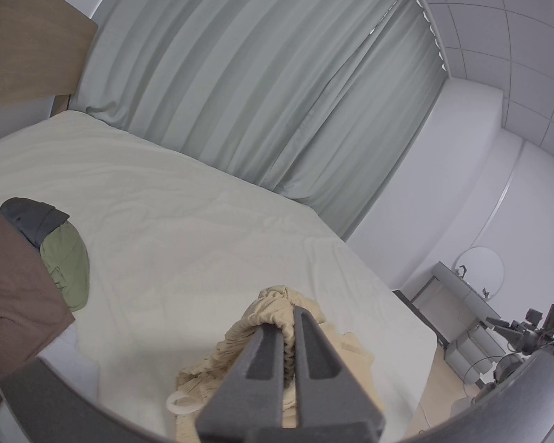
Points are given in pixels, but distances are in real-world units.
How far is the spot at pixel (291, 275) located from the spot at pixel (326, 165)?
They're about 46.3 in apart.

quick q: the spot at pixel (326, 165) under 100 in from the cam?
Yep

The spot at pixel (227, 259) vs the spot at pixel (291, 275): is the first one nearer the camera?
Yep

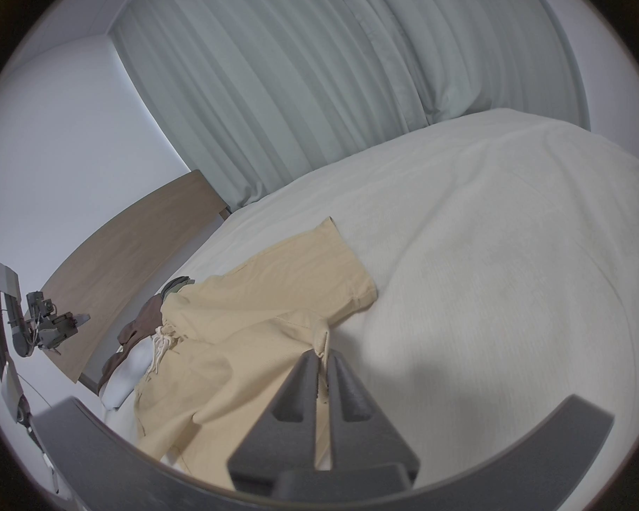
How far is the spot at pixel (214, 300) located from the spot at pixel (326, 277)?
They're about 8.6 in apart.

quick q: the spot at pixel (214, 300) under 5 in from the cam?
Nope

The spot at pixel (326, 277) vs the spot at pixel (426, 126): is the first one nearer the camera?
Yep

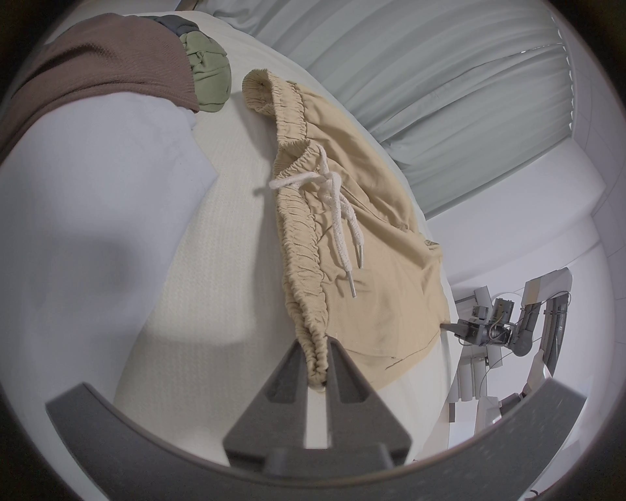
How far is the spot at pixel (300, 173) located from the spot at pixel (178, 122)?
They're about 3.7 in apart.

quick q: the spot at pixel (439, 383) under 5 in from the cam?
Nope

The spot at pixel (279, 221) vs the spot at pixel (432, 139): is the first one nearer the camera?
Yep

